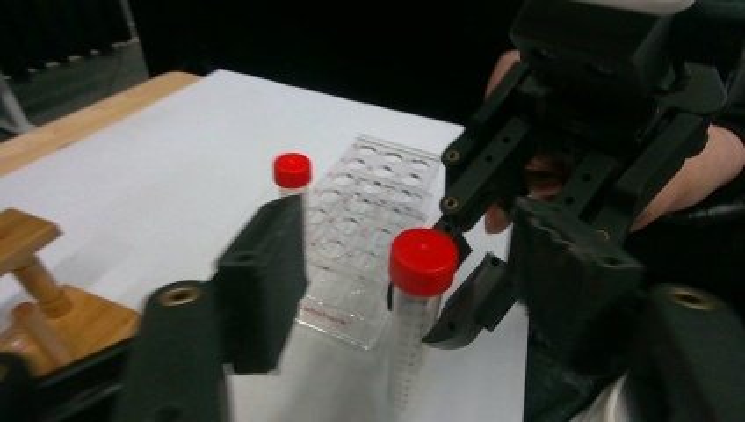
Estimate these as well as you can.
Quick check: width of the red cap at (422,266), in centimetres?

2.1 centimetres

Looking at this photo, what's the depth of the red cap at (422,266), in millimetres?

120 millimetres

